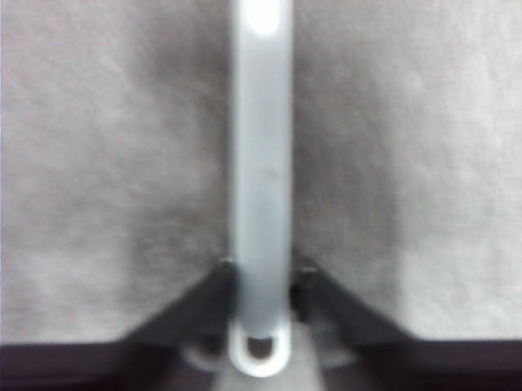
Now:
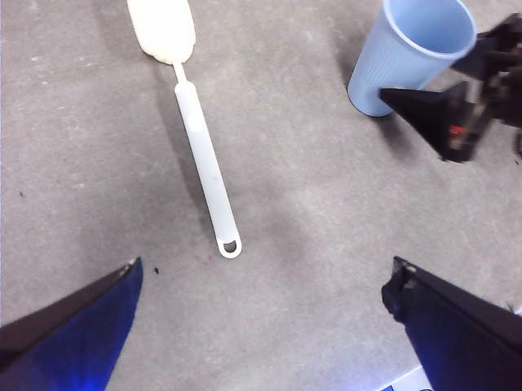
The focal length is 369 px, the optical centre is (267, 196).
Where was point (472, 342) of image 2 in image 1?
on the gripper
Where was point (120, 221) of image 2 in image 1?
[28, 218]
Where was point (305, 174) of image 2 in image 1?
[488, 202]
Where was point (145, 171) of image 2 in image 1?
[115, 108]
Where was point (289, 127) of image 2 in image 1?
[483, 71]
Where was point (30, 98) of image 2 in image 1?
out of view
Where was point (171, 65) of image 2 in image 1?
out of view
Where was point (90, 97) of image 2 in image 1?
out of view
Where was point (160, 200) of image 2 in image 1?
[130, 189]
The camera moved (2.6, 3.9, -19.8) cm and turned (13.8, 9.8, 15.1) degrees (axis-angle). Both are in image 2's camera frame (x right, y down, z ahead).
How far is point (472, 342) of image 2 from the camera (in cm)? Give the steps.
Same point in image 1: it moves with the camera, so can't triangulate
Depth ~ 7.4 cm
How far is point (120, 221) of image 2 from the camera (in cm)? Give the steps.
Same point in image 1: (28, 218)
Lens distortion: small
With the camera's turn undone = (28, 218) rotated by (-13.8, -9.8, -15.1) degrees = (-65, 407)
Parallax in y = 407 - 221 = 186 px
Pixels from centre = 407 - 196 = 211 px
Depth = (focal length * move down - pixels from centre * move ahead) / parallax = (369 * 3.9 - 211 * (-19.8)) / 186 = (1439.1 - (-4177.8)) / 186 = 5616.9 / 186 = 30.2 cm
